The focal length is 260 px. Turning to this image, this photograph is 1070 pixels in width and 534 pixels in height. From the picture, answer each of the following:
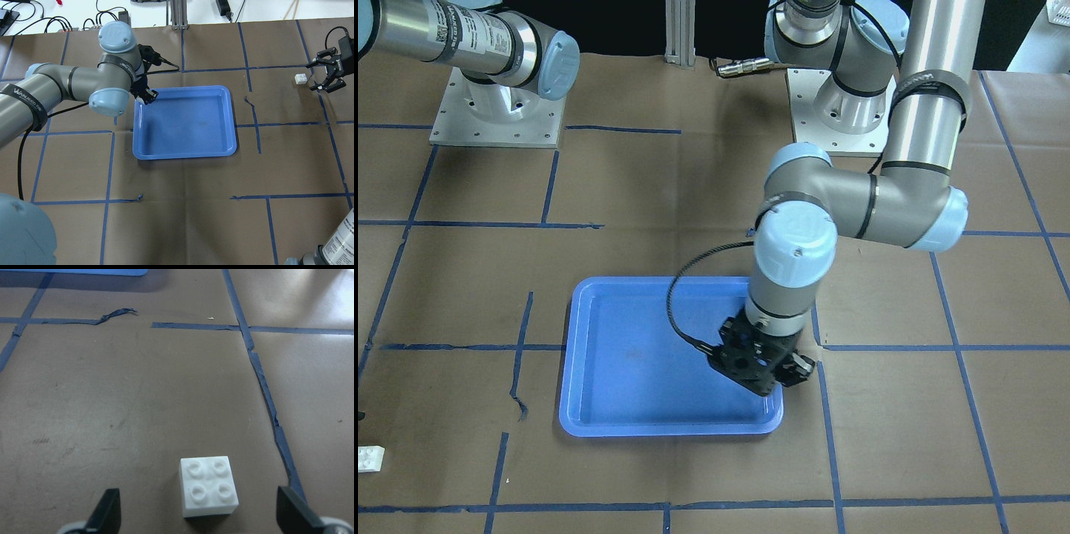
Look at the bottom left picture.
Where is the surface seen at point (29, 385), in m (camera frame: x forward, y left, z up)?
(0.220, 0.129, 0.013)

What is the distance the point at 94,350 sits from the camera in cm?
25.3

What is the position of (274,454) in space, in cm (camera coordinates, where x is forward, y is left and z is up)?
(19.6, -7.2, -4.2)

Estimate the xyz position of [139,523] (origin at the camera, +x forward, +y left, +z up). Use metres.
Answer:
(0.158, 0.026, -0.077)

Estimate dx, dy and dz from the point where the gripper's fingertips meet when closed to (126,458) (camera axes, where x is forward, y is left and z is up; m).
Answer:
(0.025, 0.049, 0.017)

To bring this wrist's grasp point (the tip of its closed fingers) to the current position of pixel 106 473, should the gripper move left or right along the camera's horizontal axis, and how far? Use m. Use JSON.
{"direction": "left", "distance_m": 0.062}

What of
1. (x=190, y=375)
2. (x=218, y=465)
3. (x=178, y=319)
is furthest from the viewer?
(x=178, y=319)

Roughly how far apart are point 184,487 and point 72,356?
0.169m

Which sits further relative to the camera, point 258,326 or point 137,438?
point 258,326

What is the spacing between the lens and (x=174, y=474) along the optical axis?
18.0cm

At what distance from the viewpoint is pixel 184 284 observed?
0.347 metres

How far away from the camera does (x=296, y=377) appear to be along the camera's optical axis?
250 millimetres

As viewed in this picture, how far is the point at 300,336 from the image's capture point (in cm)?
29.2

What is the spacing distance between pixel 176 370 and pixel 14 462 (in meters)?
0.148

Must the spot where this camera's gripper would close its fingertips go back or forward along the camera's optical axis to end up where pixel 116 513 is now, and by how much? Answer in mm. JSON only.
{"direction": "back", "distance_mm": 22}

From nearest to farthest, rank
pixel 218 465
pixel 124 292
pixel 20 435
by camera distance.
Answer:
pixel 218 465
pixel 20 435
pixel 124 292

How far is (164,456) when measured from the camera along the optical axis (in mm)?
188

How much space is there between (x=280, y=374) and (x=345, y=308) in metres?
0.178

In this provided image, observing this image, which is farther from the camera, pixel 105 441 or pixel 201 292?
pixel 201 292

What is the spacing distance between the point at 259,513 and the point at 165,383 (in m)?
0.129

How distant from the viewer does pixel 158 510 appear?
16.4 cm

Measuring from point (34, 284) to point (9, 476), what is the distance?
0.256m

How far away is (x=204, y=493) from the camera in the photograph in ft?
0.482

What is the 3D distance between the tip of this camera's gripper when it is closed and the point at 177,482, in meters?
0.021

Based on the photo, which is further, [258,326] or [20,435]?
[258,326]

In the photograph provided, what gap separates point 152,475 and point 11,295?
0.279 meters

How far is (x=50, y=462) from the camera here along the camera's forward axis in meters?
0.178
